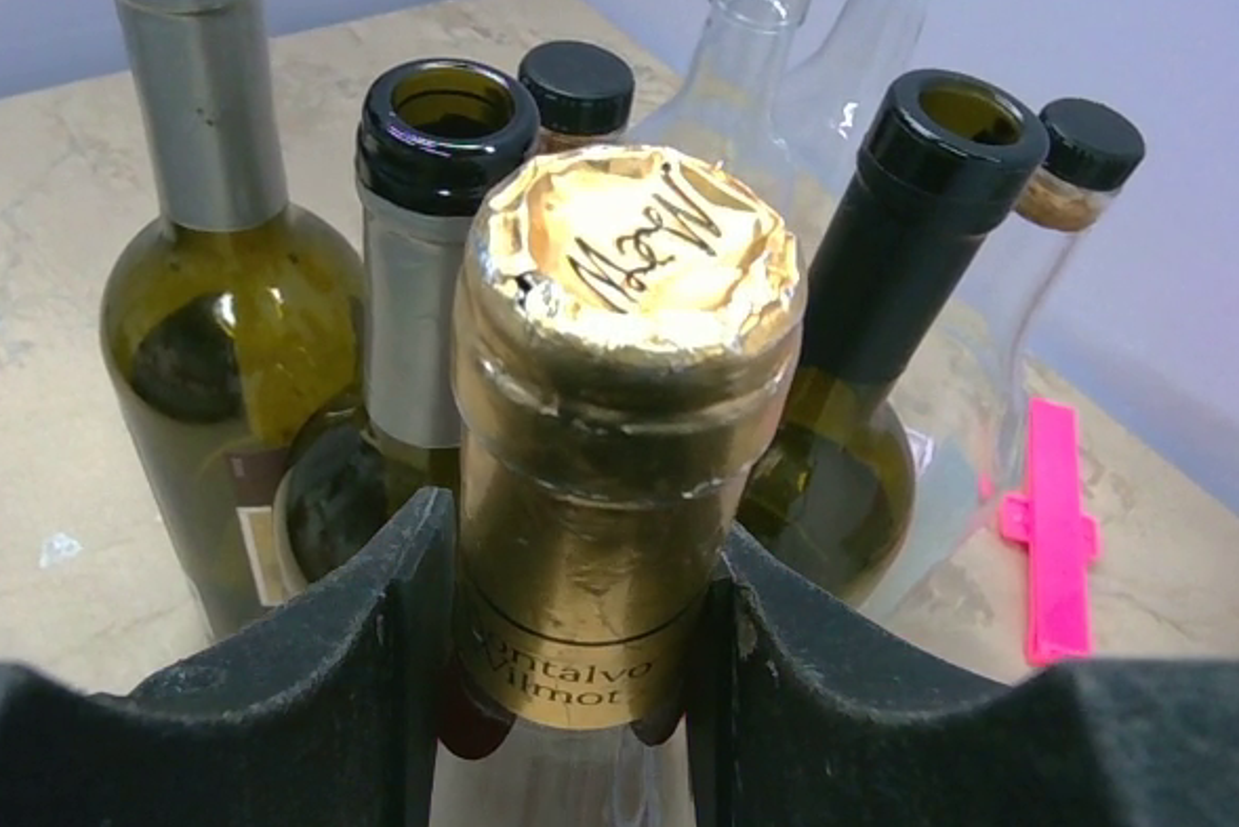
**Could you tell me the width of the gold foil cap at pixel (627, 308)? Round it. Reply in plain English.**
Looks like 3 cm.

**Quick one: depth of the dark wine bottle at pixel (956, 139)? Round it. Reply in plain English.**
Somewhere near 15 cm.

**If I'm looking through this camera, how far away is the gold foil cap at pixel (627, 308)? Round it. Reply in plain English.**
8 cm or so.

